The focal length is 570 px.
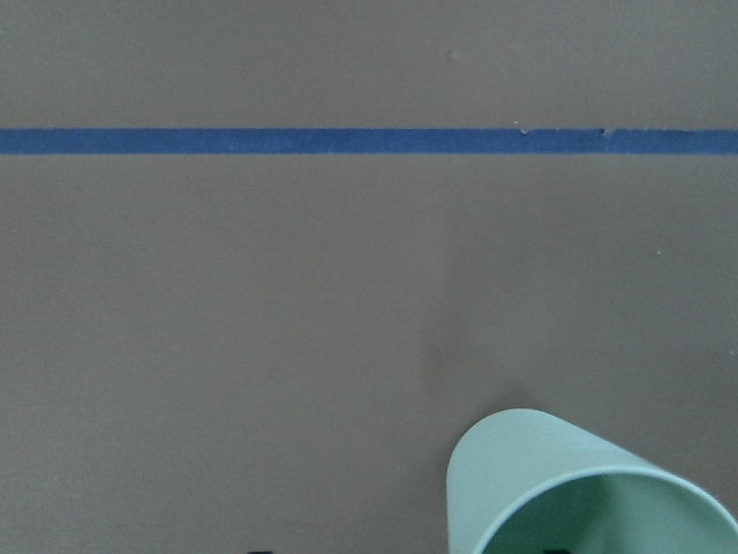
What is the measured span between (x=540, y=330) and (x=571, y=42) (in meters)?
0.115

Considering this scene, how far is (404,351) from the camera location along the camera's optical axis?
22.7cm

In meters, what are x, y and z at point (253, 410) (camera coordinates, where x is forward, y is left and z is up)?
(0.227, 0.067, -0.054)

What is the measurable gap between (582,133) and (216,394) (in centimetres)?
17.9

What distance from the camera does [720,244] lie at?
0.224m

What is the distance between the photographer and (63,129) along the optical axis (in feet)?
0.725

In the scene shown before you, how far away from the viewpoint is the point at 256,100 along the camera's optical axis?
222 mm

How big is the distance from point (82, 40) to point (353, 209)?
4.93 inches

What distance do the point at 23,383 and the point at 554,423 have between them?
0.211m

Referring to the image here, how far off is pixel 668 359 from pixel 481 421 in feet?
0.260

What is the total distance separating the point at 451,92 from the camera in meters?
0.223

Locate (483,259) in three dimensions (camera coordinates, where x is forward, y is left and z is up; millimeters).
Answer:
(225, -26, 7)

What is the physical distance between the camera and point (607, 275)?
0.737 ft

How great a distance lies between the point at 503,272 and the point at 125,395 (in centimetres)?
16.0

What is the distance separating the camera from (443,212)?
0.736 ft

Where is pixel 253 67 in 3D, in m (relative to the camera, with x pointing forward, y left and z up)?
(0.221, 0.065, 0.082)

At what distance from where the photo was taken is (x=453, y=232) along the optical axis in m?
0.225

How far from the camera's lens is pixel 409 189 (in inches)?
8.82
